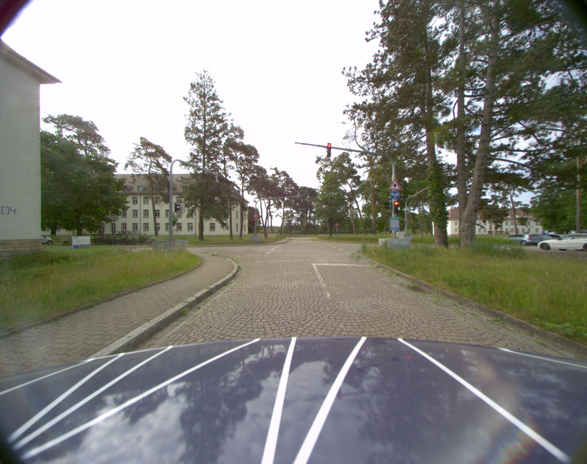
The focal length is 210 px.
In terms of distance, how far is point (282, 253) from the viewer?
1652 centimetres

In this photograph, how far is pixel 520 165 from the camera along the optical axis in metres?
14.7

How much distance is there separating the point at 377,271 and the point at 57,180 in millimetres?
38650

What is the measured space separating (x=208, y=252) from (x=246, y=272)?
416 inches

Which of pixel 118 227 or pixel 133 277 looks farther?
pixel 118 227

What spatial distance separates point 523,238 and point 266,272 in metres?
36.1

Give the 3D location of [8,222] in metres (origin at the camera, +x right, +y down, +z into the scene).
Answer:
(-16.99, -0.68, 12.24)

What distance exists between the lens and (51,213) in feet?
78.6

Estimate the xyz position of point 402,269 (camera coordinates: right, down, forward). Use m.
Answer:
(4.28, 1.39, 8.21)

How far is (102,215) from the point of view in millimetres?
28049

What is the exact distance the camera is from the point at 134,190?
5521cm

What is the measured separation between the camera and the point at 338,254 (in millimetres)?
15245

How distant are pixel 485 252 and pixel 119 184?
3881cm

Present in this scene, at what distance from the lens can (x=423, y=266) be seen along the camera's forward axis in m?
8.18

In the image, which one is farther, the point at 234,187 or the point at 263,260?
the point at 234,187

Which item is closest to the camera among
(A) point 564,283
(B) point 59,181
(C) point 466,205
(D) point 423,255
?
(A) point 564,283

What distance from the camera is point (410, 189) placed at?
1521 inches

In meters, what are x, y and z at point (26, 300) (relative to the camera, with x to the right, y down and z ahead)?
(-5.59, 1.37, 4.30)

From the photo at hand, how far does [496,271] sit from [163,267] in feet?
37.4

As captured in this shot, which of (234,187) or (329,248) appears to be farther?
(234,187)

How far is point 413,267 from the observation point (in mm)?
8071

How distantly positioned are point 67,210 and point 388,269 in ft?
104

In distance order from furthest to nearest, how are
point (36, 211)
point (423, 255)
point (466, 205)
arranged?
1. point (36, 211)
2. point (466, 205)
3. point (423, 255)
